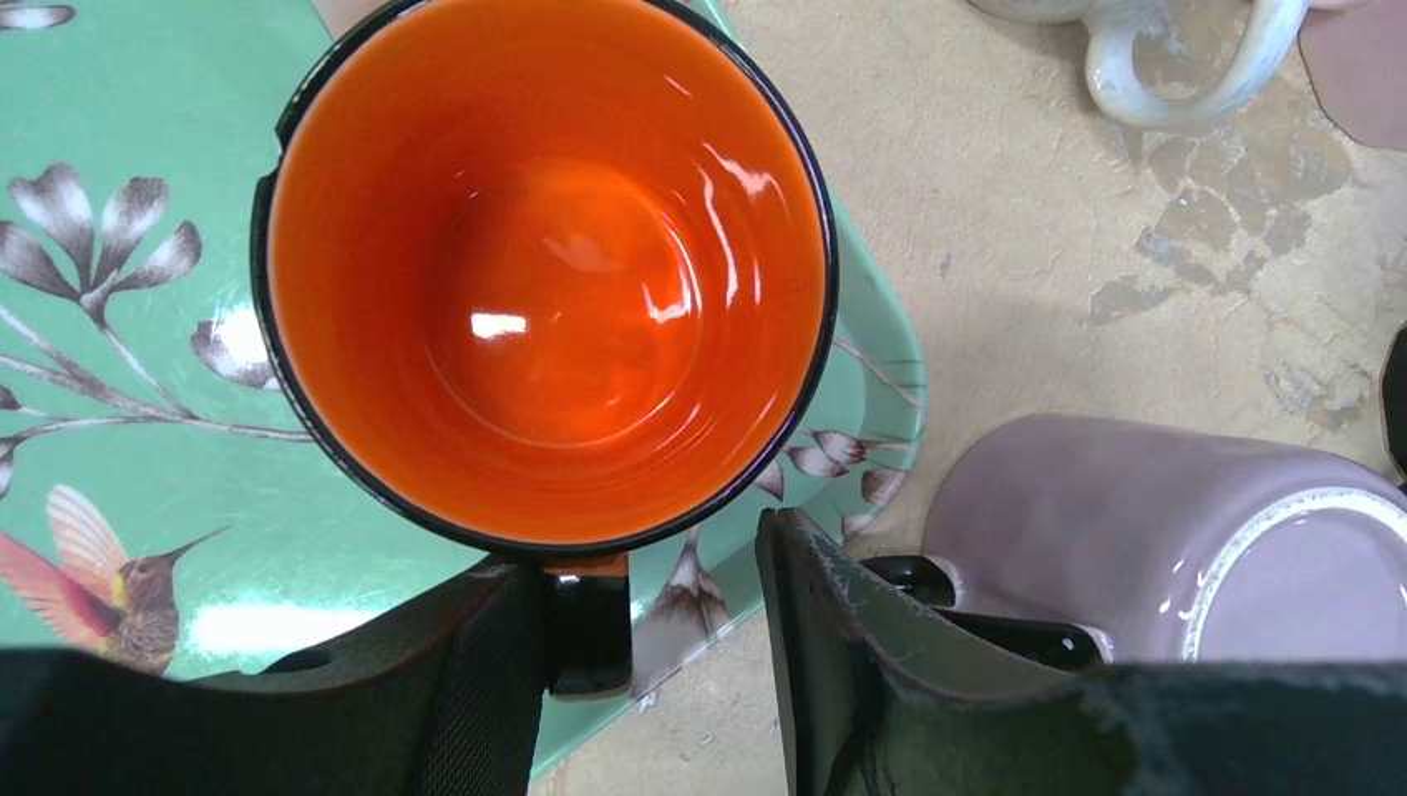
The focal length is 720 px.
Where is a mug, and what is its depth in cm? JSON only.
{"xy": [545, 224], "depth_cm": 13.6}
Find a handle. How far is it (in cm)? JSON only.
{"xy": [1125, 100], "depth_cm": 20.8}
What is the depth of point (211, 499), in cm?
17.5
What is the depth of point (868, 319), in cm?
20.0
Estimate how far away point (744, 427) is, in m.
0.119
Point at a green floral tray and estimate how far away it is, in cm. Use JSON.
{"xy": [203, 551], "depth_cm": 17.5}
